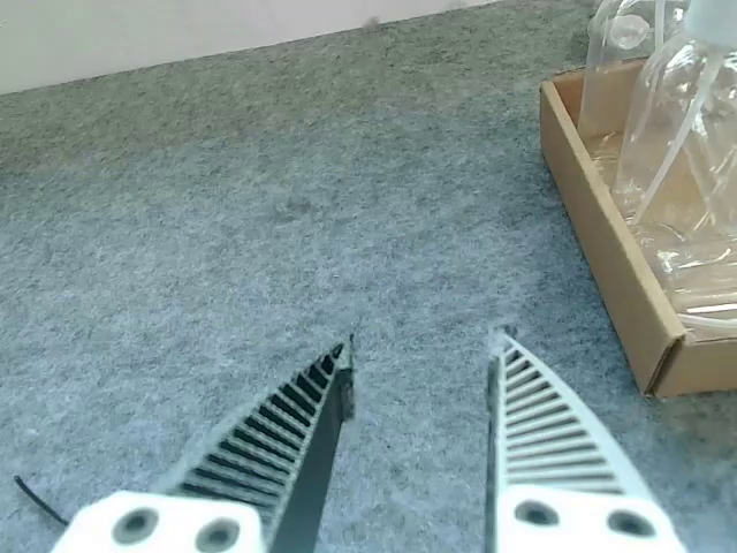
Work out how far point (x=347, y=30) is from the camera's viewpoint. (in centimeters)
41.9 centimeters
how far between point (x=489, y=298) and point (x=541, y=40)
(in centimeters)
21.8 centimeters
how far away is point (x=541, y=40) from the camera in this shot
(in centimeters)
35.4 centimeters
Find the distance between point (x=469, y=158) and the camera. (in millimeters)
294 millimeters
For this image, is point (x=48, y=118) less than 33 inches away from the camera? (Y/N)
Y
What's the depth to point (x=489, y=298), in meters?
0.232 meters
